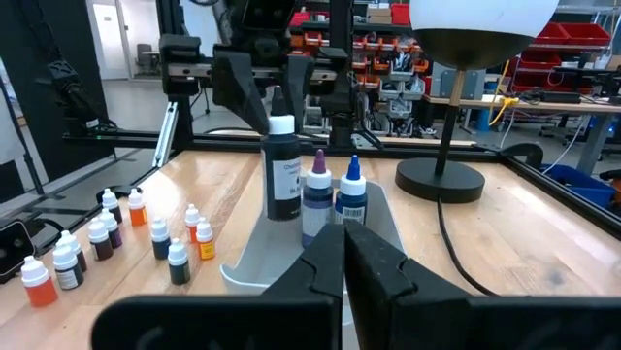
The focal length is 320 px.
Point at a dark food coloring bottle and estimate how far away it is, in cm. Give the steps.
Location: (281, 142)
Endpoints: (262, 153), (299, 152)
Size in the image = √((299 − 262)² + (153 − 152)²) = 37 px
Physical size ≈ 3.3 cm
Depth = focal length × physical size ÷ size in the image = 320 × 3.3 ÷ 37 = 28.5 cm
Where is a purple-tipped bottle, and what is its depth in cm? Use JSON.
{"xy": [317, 195], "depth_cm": 34.0}
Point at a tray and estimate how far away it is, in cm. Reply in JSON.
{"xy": [273, 249], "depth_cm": 37.3}
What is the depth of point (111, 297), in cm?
30.2
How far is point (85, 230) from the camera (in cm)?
40.6
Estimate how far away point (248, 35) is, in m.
0.298
